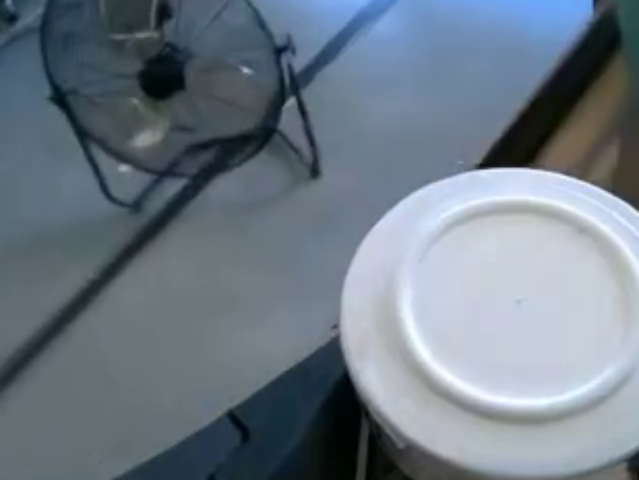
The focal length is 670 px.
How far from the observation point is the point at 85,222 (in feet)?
6.356

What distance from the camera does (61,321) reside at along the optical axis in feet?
5.658

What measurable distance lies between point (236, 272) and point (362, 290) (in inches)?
61.67

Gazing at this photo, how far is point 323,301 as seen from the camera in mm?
1498

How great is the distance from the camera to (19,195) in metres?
2.114

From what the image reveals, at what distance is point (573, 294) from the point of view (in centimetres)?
7.8

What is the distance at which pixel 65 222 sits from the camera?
1.967m

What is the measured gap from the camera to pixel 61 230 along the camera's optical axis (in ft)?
6.386

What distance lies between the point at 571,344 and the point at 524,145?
1.160ft

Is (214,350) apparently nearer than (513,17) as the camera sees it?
Yes

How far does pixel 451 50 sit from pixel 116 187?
3.347 feet

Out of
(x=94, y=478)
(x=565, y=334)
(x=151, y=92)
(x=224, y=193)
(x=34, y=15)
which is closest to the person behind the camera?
(x=565, y=334)

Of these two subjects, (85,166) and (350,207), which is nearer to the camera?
(350,207)

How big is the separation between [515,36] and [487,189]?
197.9 centimetres

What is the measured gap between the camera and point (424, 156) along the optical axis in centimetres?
168.9

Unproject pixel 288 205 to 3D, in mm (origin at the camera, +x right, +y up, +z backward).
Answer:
(-70, 85, -1725)

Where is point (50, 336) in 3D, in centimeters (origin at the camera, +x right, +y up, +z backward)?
(-62.1, -22.8, -170.5)

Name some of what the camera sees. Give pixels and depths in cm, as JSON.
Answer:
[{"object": "white lid", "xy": [518, 311], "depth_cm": 7.8}]
